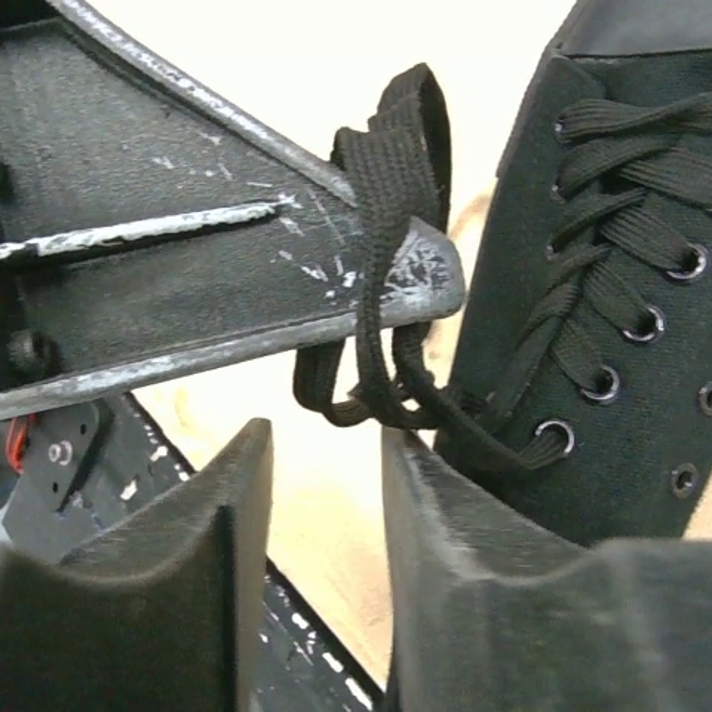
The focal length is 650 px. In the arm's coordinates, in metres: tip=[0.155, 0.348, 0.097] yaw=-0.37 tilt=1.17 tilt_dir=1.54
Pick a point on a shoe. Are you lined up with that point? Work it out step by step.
Shoe: pixel (689, 162)
Spot straight below the gripper: (325, 432)
Gap right in the picture: about 0.075 m
Gap up in the picture: about 0.059 m
Picture right, in the arm's axes = (cos(yaw), sin(yaw)) = (cos(-0.37), sin(-0.37)) = (0.932, -0.362)
Picture up, in the arm's axes = (-sin(yaw), cos(yaw)) = (0.362, 0.932)
Move = gap right * picture right + gap up * picture up = 0.075 * (0.932, -0.362) + 0.059 * (0.362, 0.932) = (0.091, 0.028) m
Target = tip + move = (0.155, 0.348) + (0.091, 0.028) = (0.246, 0.376) m
Distance to move = sqrt(0.091^2 + 0.028^2) = 0.095 m
Lined up (within 0.02 m)? 0.095 >= 0.02, so no
